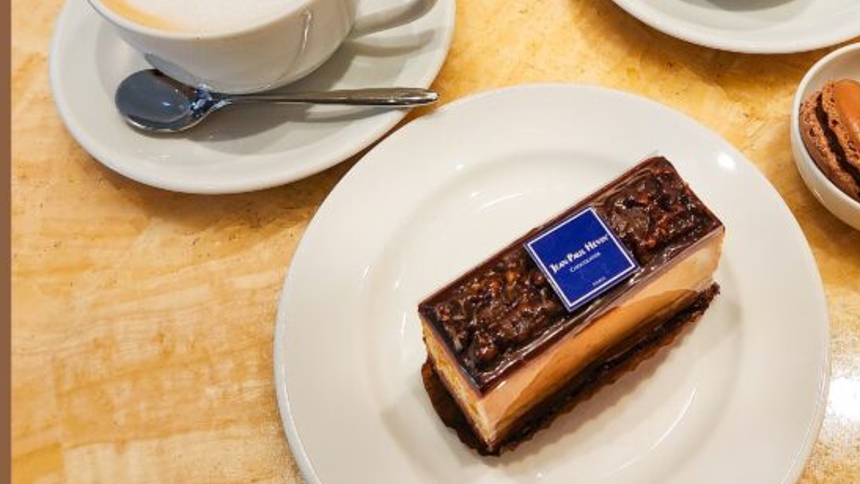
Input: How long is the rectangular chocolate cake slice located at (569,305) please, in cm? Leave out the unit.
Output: 11.7
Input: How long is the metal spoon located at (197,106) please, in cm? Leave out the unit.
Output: 13.1
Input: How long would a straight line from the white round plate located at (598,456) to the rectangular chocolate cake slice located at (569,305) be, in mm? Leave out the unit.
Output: 56
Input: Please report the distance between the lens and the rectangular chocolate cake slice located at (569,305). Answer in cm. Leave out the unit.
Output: 39.4
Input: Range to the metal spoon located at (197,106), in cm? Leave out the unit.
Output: 47.4
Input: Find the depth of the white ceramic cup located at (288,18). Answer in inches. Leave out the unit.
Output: 17.2
